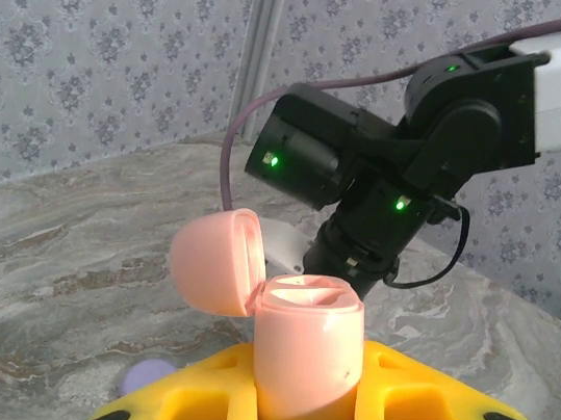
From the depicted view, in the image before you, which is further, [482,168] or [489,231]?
[489,231]

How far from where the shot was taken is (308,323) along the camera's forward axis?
66 mm

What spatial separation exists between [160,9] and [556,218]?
2.270 feet

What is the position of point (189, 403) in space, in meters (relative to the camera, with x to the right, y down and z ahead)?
(-0.015, 0.033, 0.070)

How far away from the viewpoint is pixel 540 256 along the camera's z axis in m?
0.652

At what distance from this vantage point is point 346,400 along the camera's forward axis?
69 mm

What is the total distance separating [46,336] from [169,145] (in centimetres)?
44.9

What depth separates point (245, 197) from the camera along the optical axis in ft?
2.154

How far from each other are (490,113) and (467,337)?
0.396 m

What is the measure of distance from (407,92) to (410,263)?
413 mm

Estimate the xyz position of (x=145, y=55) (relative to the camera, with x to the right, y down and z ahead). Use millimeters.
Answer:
(-208, -238, 638)

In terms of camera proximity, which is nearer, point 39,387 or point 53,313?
point 39,387

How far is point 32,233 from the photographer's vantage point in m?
0.470

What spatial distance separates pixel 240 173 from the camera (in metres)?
0.717

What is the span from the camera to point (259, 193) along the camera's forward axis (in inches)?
26.57

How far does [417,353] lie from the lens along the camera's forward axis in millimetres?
466

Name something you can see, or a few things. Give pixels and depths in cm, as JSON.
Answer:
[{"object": "pink charging case", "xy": [307, 357], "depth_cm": 6.6}]
